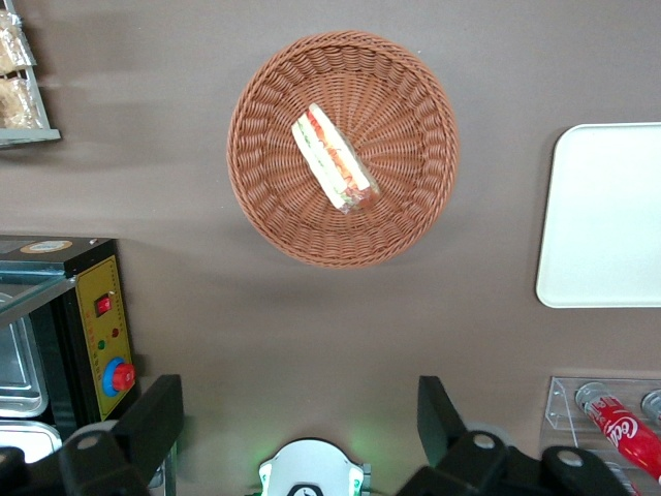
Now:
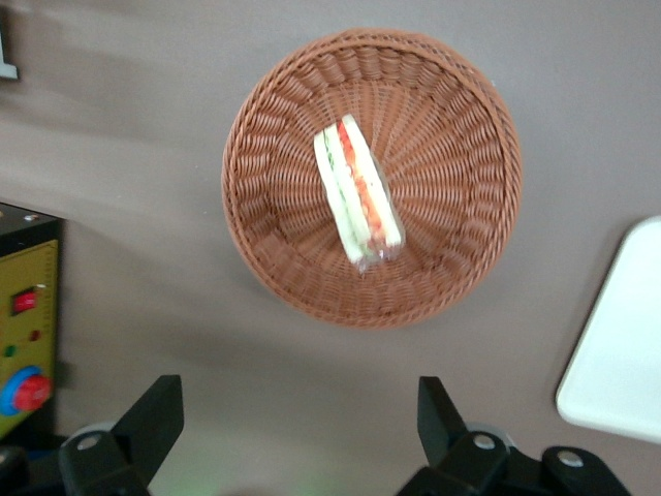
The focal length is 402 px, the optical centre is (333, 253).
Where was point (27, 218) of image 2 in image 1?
[90, 242]
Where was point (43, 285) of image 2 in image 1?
[113, 292]
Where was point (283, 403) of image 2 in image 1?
[318, 348]
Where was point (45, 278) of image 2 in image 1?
[113, 286]
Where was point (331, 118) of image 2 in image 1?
[300, 109]
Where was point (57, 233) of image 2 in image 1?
[113, 249]
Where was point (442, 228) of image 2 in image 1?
[407, 174]
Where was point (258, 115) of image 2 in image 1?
[245, 120]
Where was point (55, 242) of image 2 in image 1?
[113, 257]
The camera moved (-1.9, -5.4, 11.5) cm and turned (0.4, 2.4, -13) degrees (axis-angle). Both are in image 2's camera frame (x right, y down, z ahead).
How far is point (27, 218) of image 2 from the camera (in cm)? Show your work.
Same point in image 1: (90, 242)
Lens distortion: small
Corrected for the turn = (90, 242) rotated by (-0.4, -2.4, 13) degrees = (75, 187)
Shift in x = 75 - 27 = 48 px
Pixels from centre = 75 - 333 = -258 px
Depth = (focal length × move right - pixels from centre × move ahead) / shift = (402 × (-1.9) - (-258) × 11.5) / 48 = (-763.8 - (-2967)) / 48 = 2203.2 / 48 = 45.9 cm
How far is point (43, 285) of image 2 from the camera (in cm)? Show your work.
Same point in image 1: (113, 292)
Lens distortion: small
Corrected for the turn = (113, 292) rotated by (-0.4, -2.4, 13) degrees = (87, 242)
Shift in x = 87 - 43 = 44 px
Pixels from centre = 87 - 333 = -246 px
Depth = (focal length × move right - pixels from centre × move ahead) / shift = (402 × (-1.9) - (-246) × 11.5) / 44 = (-763.8 - (-2829)) / 44 = 2065.2 / 44 = 46.9 cm
